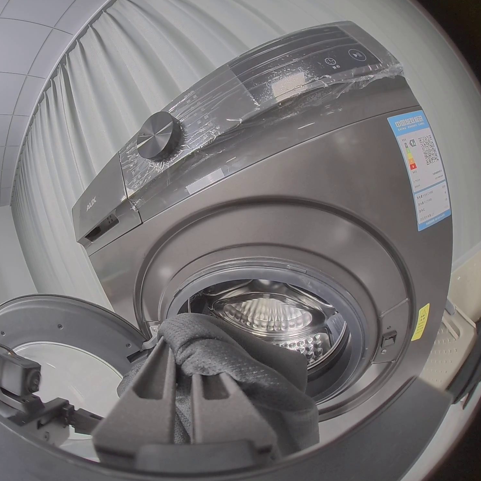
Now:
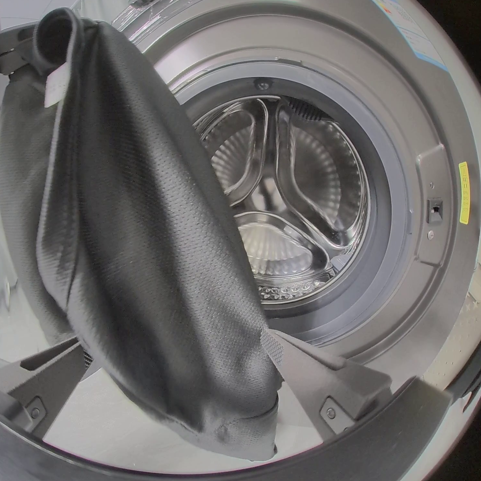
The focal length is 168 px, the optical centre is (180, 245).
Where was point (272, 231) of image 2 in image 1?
[276, 302]
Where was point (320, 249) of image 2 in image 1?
[317, 311]
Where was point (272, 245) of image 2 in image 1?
[277, 313]
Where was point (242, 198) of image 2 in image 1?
[248, 280]
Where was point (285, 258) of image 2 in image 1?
[289, 321]
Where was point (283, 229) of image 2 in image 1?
[285, 300]
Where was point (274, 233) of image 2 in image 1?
[278, 303]
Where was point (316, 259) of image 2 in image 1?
[315, 318]
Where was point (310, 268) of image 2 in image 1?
[311, 326]
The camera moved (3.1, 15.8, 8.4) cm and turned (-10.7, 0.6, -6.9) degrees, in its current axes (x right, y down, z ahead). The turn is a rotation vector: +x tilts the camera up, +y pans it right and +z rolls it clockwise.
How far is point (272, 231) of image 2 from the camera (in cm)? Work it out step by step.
Match in image 1: (276, 302)
Lens distortion: too large to triangulate
Depth ≈ 40.7 cm
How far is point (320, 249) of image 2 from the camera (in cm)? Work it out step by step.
Match in image 1: (317, 311)
Lens distortion: too large to triangulate
Depth ≈ 35.4 cm
